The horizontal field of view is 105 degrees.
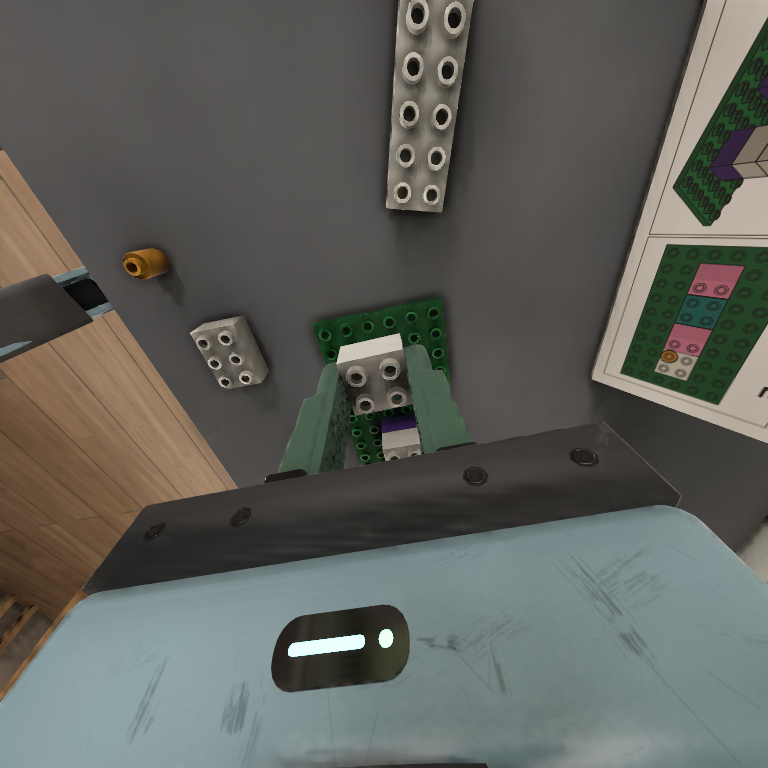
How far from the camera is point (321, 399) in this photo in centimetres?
11.9

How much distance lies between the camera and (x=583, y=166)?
0.173 m

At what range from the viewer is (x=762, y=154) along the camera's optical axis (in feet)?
0.454

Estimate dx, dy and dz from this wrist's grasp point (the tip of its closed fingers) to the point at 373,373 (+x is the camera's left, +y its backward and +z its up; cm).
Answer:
(0.1, 1.5, -0.2)

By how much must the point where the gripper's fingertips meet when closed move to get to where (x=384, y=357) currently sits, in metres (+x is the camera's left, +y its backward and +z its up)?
(-0.004, 0.019, 0.005)

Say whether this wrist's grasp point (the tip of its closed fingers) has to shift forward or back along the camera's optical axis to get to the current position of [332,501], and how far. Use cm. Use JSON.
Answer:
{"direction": "back", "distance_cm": 9.2}

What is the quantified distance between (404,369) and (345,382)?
0.029 metres

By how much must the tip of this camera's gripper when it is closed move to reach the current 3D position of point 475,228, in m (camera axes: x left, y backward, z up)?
(-0.063, -0.036, 0.094)

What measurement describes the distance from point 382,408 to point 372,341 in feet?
0.113

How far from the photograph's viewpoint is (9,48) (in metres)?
0.141

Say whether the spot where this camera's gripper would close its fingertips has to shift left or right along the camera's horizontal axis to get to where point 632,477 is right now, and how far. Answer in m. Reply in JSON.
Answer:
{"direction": "right", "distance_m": 0.047}

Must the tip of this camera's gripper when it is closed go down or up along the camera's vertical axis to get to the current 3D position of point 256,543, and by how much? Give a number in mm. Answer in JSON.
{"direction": "down", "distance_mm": 38}

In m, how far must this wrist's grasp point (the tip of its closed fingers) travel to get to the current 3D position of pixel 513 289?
0.128

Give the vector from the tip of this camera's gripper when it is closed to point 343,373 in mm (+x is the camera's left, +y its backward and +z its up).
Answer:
(15, 15, -2)

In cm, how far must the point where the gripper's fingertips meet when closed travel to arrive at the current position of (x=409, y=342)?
7.7

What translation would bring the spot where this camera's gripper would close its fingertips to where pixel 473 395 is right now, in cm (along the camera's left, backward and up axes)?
(-8.3, -10.5, -1.7)

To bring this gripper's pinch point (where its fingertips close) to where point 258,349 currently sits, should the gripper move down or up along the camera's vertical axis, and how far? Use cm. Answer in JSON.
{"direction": "up", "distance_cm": 2.0}

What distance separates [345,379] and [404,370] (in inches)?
1.12

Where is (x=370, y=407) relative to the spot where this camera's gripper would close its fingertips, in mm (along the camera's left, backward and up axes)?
(3, 8, -19)

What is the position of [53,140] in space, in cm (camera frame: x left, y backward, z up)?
(18.1, -15.9, 13.4)
